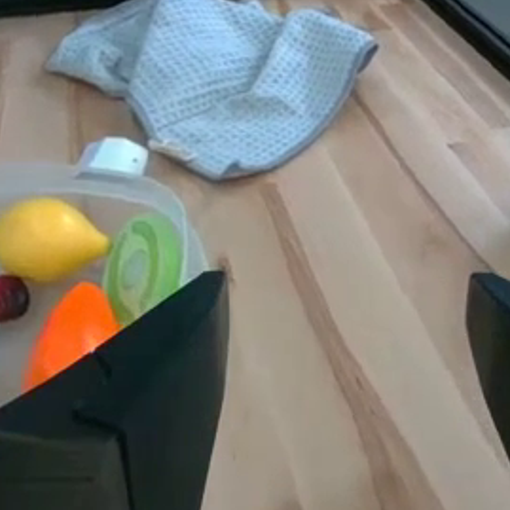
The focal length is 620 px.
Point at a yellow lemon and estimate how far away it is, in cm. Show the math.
Position in the image: (40, 239)
Edges: (0, 262), (83, 216)
Size in the image = sqrt((83 - 0)^2 + (262 - 216)^2) = 95 px
Actual size ≈ 4.5 cm
Distance from the camera = focal length * actual size / size in the image = 620 * 4.5 / 95 = 29.4 cm
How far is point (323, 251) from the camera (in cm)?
36.8
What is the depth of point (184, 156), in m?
0.42
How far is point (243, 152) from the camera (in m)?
0.43
